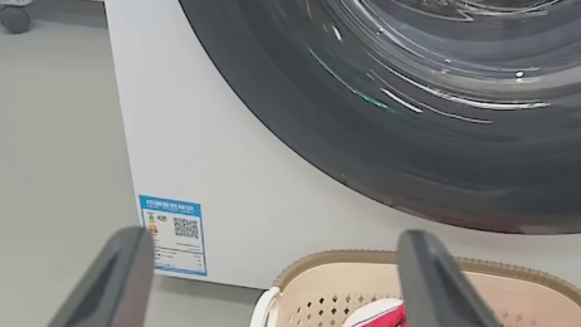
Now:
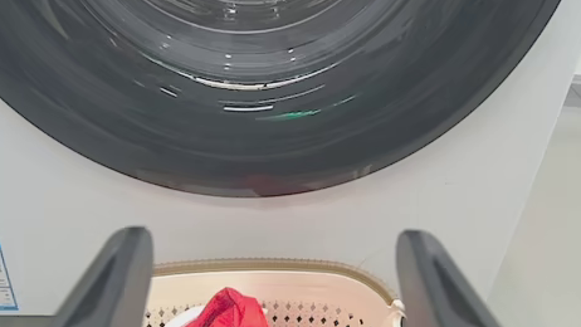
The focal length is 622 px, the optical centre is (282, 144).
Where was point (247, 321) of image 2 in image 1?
hidden
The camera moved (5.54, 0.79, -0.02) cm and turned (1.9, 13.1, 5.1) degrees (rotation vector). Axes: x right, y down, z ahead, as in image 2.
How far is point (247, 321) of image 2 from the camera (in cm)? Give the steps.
Match in image 1: hidden, so can't triangulate
Depth by eye ≈ 45.3 cm
